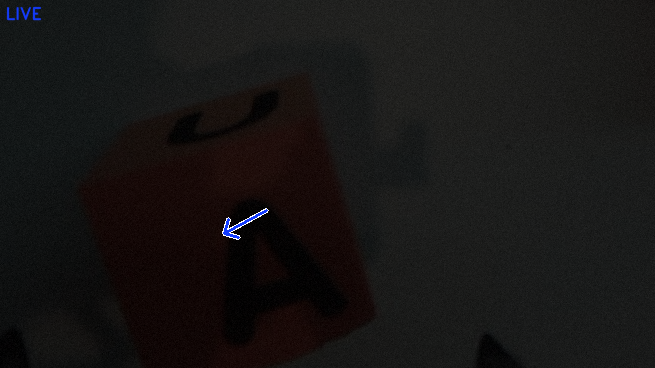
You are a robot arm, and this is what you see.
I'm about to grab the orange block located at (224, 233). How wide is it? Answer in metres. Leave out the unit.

0.05

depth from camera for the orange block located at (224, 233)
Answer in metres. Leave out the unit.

0.14

